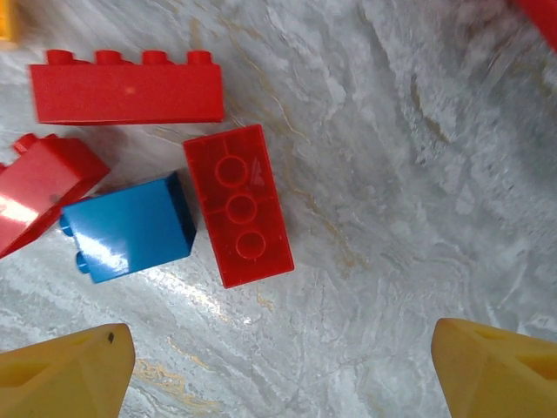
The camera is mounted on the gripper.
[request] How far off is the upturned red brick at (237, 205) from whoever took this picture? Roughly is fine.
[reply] Around 14 centimeters.
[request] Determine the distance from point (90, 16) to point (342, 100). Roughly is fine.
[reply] Around 11 centimeters.
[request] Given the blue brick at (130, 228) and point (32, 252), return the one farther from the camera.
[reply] Point (32, 252).
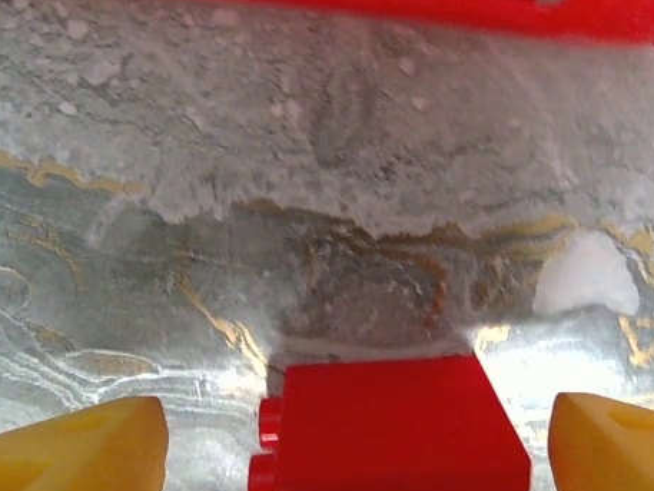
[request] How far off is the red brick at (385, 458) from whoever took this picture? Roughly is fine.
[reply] Around 9 centimeters.
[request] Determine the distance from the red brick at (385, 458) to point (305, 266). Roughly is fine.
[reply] Around 4 centimeters.
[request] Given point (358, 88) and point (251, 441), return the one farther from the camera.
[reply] Point (251, 441).
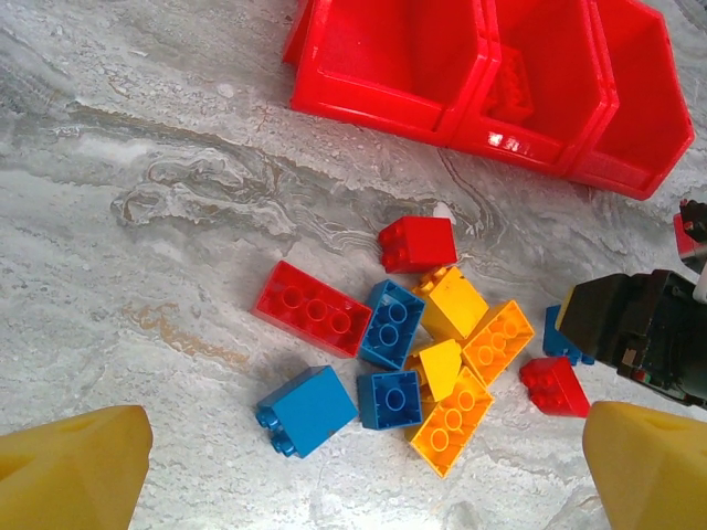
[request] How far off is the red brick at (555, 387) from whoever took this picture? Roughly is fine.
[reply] Around 31 centimeters.
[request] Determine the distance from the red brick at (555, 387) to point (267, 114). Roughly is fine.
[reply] Around 28 centimeters.
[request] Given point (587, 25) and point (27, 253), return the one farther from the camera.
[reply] Point (587, 25).
